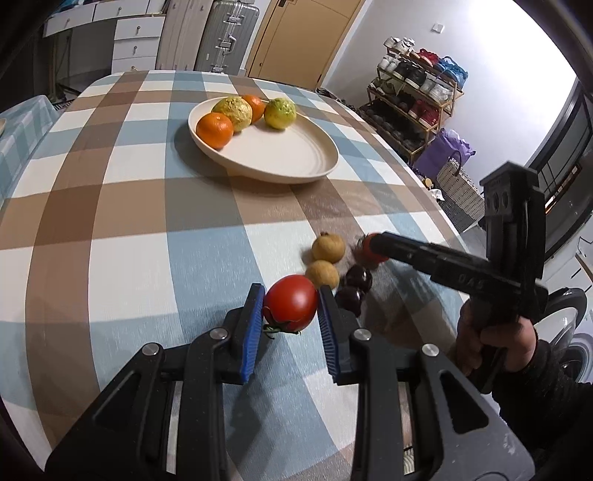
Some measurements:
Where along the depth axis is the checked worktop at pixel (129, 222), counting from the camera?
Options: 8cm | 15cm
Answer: 15cm
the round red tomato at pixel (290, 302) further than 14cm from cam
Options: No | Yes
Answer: No
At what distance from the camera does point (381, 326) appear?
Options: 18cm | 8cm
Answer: 18cm
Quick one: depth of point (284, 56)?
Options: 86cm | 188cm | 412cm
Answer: 188cm
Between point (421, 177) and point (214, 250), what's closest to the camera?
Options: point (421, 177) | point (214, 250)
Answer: point (214, 250)
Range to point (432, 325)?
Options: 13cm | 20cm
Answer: 20cm
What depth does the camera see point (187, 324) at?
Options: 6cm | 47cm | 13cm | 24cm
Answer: 13cm
